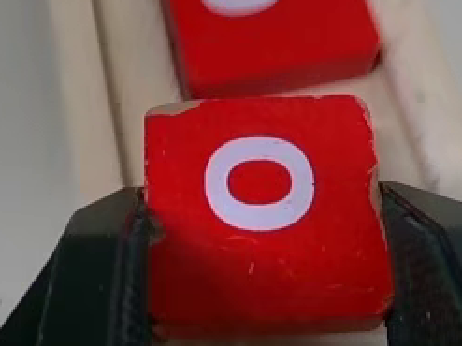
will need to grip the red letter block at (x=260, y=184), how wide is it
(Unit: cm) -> 2.7 cm
